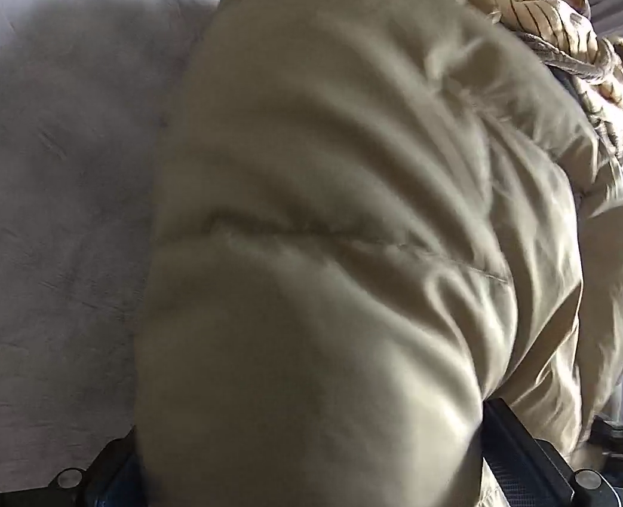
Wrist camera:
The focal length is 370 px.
Is point <531, 482> more than 10 cm from where the picture was taken? True or false? -> false
Is point <67, 30> more than 6 cm from where the picture was taken? True or false? -> true
Is point <110, 491> more than 3 cm from where the picture was taken? True or false? -> true
Is point <114, 466> more than 15 cm from where the picture was taken? True or false? -> false
